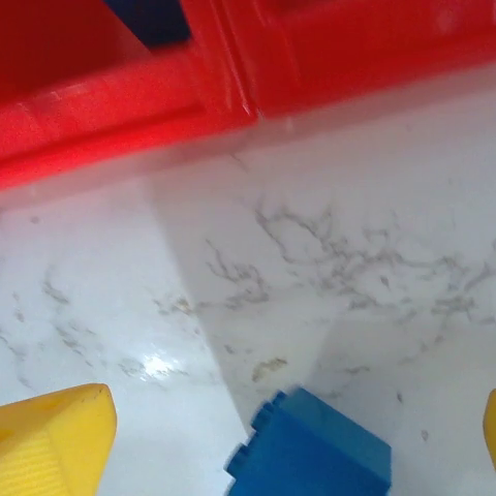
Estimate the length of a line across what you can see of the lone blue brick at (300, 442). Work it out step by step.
Actual span ~ 4.7 cm
Edge pixels: (247, 442), (384, 442)
Span in the image = 384 - 247 = 137 px
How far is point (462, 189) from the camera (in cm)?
14.7
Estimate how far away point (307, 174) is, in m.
0.160
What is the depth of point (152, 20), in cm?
15.9
